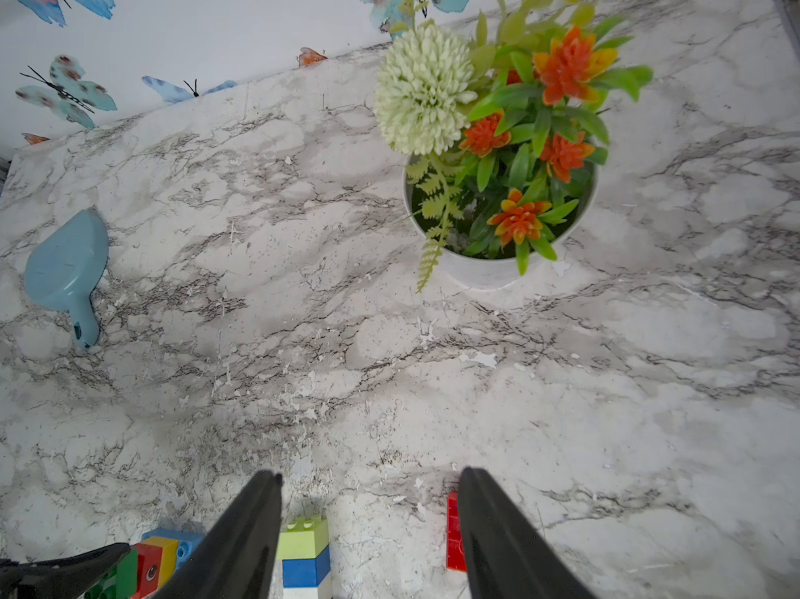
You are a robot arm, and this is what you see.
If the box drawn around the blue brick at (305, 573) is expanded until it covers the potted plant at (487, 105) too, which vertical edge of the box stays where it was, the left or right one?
left
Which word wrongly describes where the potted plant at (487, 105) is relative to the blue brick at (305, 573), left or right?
left
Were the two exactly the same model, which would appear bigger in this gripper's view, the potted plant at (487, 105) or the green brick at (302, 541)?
the potted plant
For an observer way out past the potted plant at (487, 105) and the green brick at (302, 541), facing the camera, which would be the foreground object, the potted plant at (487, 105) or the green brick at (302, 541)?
the green brick
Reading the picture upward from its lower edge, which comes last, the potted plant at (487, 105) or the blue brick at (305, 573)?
the potted plant
